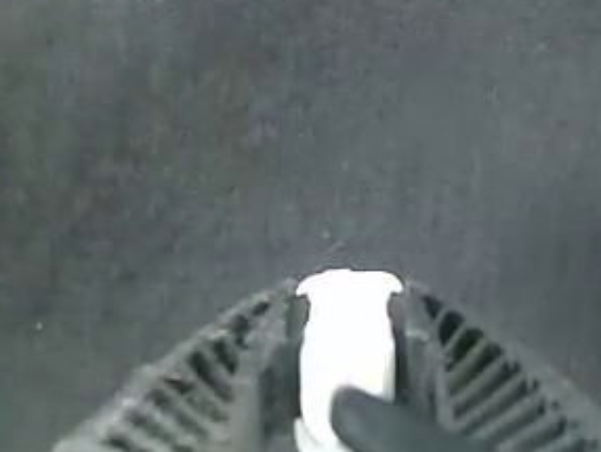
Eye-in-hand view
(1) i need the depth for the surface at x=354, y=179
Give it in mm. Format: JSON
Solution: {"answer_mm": 205}
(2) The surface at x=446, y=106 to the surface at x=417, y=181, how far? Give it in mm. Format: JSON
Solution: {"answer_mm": 18}
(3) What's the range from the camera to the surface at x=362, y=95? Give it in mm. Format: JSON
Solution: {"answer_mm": 207}
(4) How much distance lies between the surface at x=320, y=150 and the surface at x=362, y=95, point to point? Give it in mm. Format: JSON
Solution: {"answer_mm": 15}
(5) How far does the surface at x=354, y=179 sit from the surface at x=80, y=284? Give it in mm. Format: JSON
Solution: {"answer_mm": 61}
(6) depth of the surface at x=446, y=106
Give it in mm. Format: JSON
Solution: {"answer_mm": 205}
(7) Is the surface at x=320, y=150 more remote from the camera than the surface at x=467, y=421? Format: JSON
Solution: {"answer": true}
